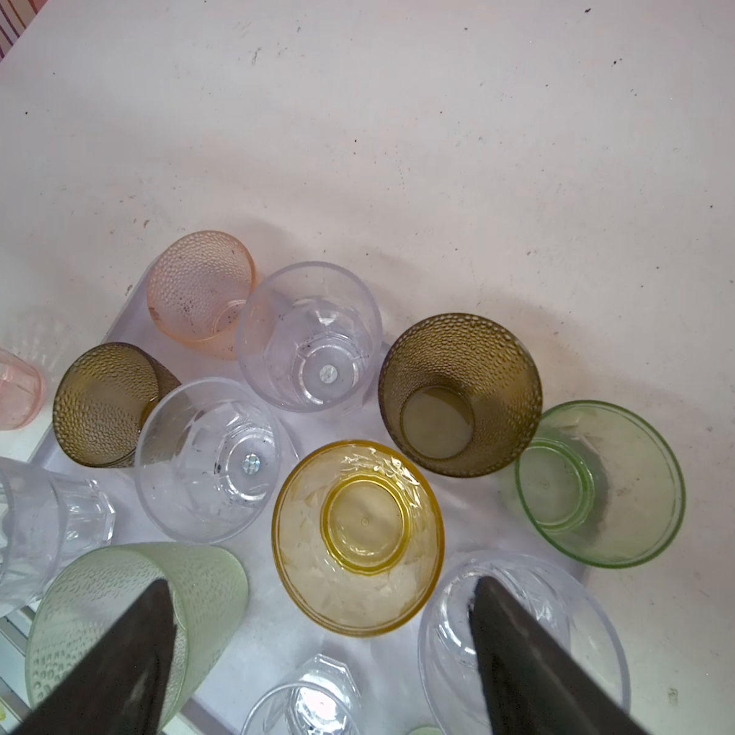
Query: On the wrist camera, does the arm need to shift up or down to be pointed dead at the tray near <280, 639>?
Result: down
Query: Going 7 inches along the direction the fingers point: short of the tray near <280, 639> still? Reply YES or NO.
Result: NO
